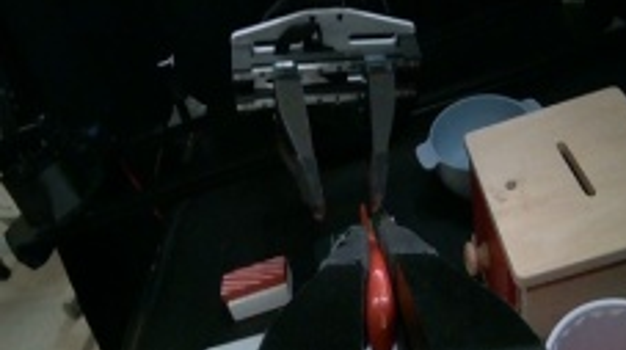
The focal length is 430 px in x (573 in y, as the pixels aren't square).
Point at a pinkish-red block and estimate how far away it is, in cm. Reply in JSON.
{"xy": [255, 290], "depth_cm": 50.6}
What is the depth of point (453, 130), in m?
0.574
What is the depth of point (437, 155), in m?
0.527
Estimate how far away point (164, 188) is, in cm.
70.6
